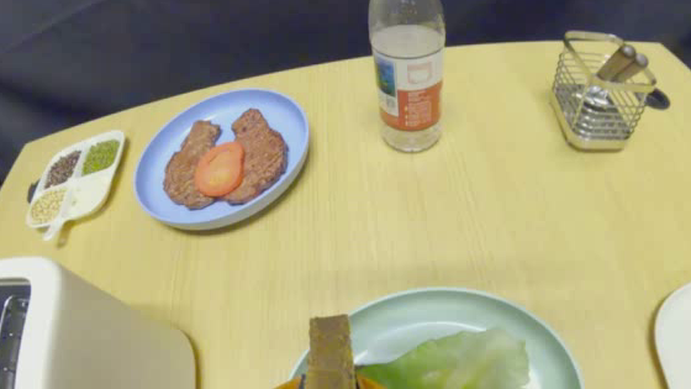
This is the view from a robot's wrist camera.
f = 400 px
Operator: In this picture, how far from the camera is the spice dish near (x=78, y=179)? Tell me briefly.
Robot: About 0.434 meters.
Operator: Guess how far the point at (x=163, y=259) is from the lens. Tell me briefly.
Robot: Depth: 0.356 meters.
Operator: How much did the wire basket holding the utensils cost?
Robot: The photo can't show what the basket cost.
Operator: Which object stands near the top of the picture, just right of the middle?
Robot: A clear bottle with a label
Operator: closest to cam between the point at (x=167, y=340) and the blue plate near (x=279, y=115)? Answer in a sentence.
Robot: The nearer one is the point at (x=167, y=340).
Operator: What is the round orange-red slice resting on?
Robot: Two brown pieces of meat
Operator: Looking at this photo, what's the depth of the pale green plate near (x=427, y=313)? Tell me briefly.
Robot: 0.270 meters or so.
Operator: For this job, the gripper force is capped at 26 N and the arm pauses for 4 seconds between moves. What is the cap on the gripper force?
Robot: 26 N
